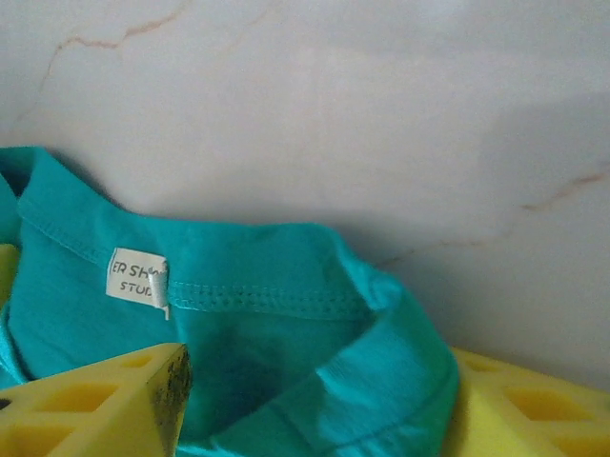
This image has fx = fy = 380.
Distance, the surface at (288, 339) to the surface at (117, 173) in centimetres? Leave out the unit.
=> 10.0
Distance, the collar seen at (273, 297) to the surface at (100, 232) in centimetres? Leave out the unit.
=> 7.5
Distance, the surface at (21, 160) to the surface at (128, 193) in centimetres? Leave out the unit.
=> 5.6
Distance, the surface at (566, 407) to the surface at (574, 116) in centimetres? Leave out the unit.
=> 5.4
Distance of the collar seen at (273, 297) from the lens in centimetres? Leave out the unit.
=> 9.5
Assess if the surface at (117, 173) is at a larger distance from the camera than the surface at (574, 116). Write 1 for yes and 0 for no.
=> 1
